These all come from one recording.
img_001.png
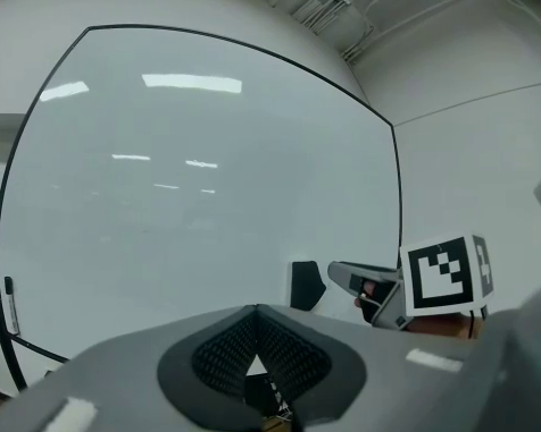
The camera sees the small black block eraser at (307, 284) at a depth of 13.8 in.
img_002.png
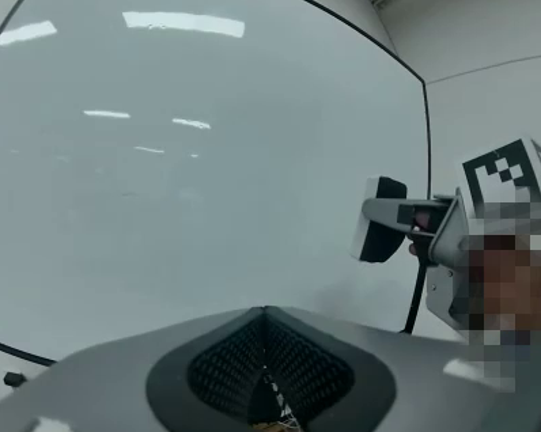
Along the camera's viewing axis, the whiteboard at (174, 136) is 11.3 in out.
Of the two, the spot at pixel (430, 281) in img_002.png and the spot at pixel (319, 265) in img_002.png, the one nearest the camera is the spot at pixel (430, 281) in img_002.png.
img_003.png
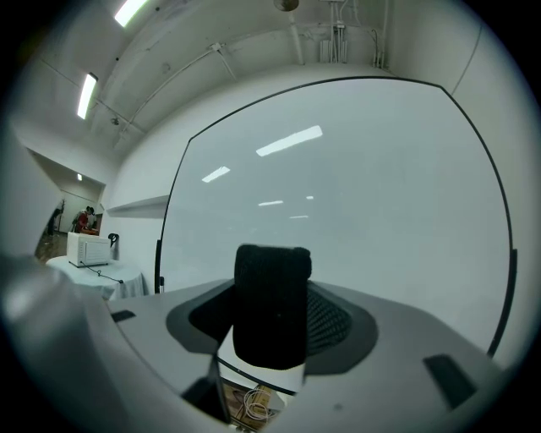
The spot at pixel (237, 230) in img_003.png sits 11.2 in from the camera.
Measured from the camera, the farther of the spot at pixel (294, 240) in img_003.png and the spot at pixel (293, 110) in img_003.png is the spot at pixel (293, 110) in img_003.png.
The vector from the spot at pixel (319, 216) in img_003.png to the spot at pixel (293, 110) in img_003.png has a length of 12.8 in.
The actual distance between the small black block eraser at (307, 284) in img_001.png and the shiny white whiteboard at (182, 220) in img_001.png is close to 11.2 in.
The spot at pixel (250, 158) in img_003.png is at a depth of 12.7 in.
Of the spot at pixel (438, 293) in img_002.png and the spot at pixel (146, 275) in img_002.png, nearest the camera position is the spot at pixel (438, 293) in img_002.png.
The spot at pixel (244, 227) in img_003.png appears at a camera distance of 10.9 in.
